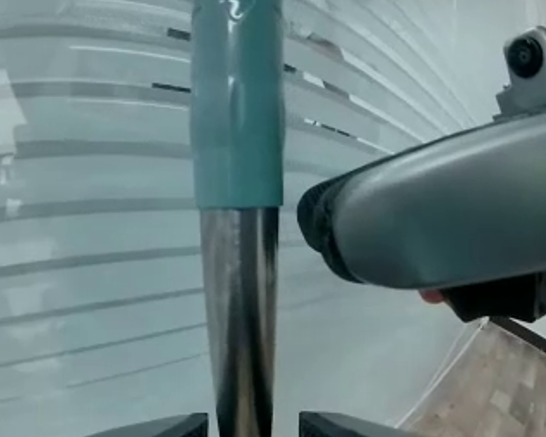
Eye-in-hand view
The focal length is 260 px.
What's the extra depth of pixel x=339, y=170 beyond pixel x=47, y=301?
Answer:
8.7 cm.
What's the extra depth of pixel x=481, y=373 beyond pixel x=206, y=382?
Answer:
78.4 cm.
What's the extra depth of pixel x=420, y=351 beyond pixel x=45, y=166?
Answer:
35.9 cm.
